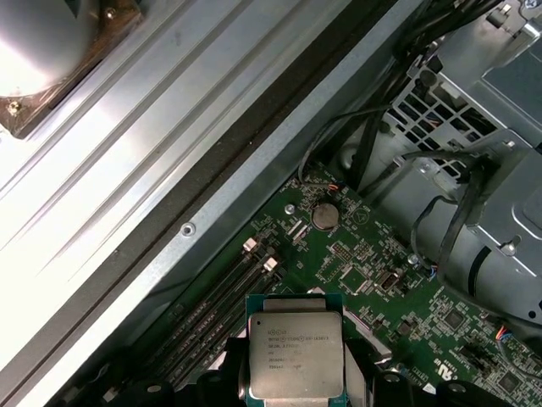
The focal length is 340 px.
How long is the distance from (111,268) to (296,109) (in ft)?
0.271

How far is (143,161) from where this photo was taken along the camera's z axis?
0.290 metres

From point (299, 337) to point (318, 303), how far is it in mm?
18

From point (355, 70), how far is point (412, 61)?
114 mm

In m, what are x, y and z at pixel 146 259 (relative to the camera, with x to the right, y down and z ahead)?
(-0.042, 0.018, 0.114)

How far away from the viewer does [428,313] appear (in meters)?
0.250

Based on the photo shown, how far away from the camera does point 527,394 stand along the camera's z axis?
0.792 feet

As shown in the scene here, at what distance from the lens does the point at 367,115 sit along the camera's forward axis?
11.01 inches

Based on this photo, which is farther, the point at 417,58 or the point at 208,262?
the point at 208,262

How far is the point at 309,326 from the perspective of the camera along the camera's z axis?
0.142 metres

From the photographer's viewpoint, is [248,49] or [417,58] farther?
[248,49]

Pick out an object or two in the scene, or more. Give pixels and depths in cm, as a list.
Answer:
- cpu [296, 357]: 13.9 cm

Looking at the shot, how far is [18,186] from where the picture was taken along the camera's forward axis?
0.946ft

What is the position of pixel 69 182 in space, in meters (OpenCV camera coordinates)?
(-0.176, -0.022, 0.289)

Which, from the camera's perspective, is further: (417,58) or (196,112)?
(196,112)

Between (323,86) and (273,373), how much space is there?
11.4 cm

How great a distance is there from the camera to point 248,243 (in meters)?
0.253

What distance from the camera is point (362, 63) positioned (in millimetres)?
119
